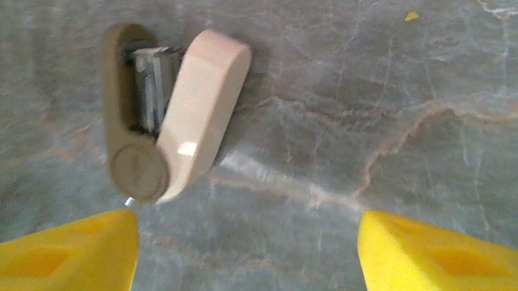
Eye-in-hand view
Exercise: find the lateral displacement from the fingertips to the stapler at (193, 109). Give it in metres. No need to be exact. Left 0.02 metres.
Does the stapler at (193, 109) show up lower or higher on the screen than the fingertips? Higher.
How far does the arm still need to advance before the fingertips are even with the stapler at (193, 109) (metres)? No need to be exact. 0.03 metres.
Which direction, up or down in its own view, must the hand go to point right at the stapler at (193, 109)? Up.
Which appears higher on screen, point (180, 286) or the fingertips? The fingertips.
